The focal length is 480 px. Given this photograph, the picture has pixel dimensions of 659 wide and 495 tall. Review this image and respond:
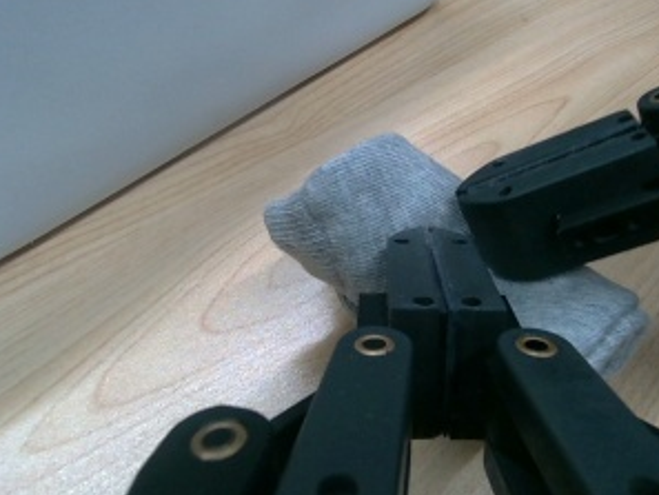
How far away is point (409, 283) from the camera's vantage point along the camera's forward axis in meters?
0.073

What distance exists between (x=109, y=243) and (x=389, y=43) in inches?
6.05

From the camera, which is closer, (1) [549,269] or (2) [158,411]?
(1) [549,269]

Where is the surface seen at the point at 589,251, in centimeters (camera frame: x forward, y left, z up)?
(8.7, -4.9, -0.1)

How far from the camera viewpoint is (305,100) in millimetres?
195

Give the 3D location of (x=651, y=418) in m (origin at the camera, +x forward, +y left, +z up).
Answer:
(0.112, -0.080, -0.043)

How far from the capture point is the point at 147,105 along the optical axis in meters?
0.150

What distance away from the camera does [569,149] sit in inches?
3.73

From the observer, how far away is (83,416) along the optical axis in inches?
4.63

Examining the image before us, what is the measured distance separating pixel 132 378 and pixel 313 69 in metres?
0.136

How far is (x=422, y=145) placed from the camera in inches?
6.99

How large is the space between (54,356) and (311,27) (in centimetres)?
13.9

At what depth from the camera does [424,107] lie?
192 mm

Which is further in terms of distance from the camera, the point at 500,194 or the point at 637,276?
the point at 637,276

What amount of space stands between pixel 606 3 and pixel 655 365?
0.228 meters

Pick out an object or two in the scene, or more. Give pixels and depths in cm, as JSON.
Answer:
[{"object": "sock", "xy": [353, 203], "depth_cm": 9.2}]

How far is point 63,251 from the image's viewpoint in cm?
14.8

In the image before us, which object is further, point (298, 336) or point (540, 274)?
point (298, 336)
